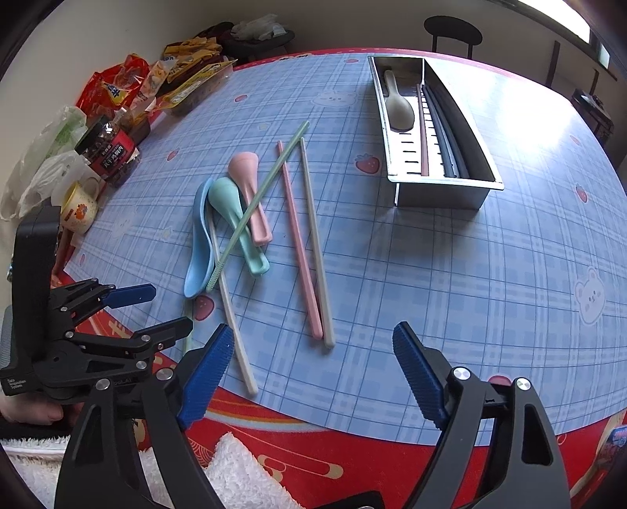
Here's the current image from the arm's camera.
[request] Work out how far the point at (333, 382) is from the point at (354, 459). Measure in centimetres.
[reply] 6.3
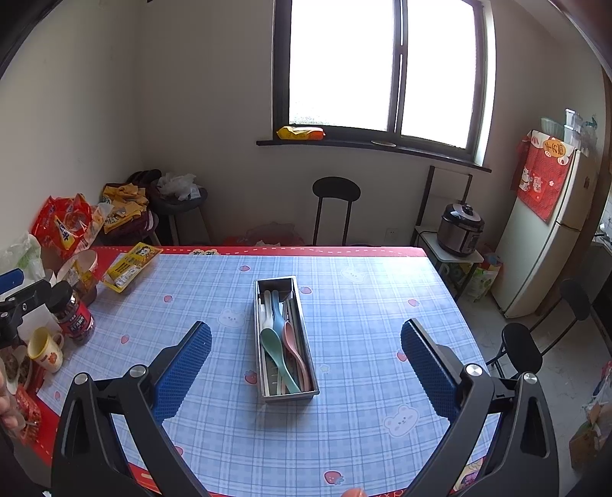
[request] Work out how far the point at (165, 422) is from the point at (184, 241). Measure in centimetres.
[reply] 132.5
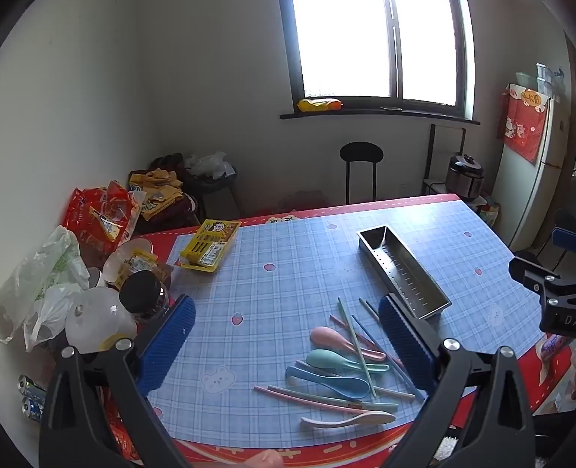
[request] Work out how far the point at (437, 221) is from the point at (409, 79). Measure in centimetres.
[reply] 124.2
